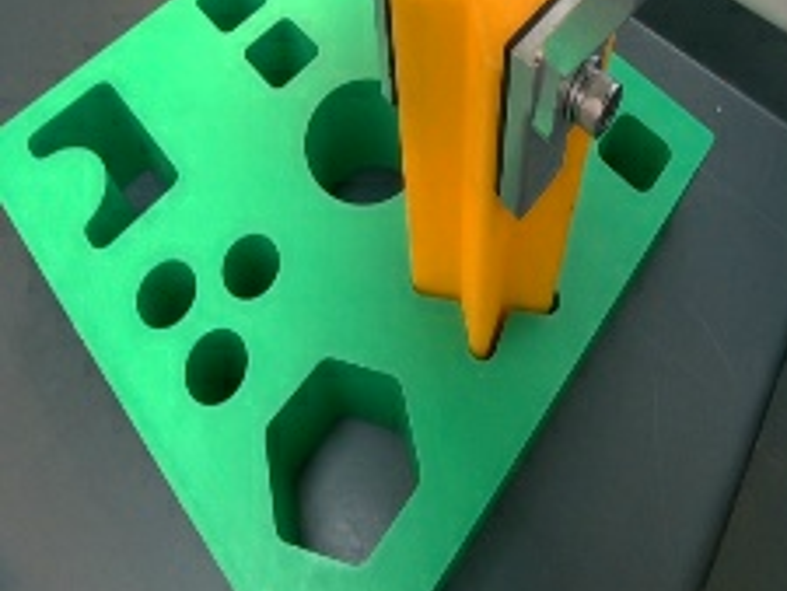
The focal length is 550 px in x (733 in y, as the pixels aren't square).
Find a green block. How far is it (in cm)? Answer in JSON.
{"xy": [183, 197], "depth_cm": 22.6}
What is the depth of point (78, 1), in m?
0.338
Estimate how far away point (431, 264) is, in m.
0.192
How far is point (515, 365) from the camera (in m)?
0.203
